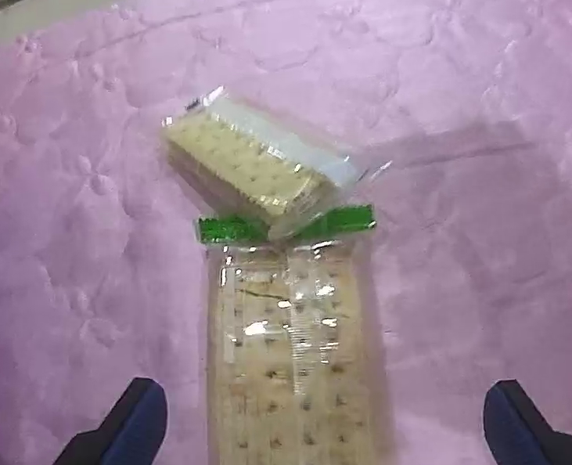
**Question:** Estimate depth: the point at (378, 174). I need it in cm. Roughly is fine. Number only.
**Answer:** 20

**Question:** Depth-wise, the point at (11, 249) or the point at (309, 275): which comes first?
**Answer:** point at (309, 275)

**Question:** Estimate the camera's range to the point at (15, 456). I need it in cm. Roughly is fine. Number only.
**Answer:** 15

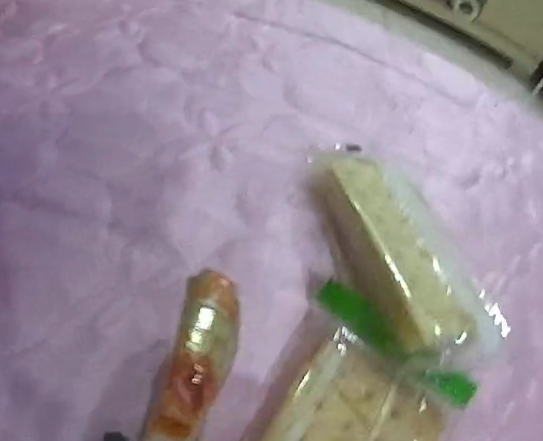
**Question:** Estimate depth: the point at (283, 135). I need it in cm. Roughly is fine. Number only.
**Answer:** 19

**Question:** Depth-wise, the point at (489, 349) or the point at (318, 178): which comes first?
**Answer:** point at (489, 349)

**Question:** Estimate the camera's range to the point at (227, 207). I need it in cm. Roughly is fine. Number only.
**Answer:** 16

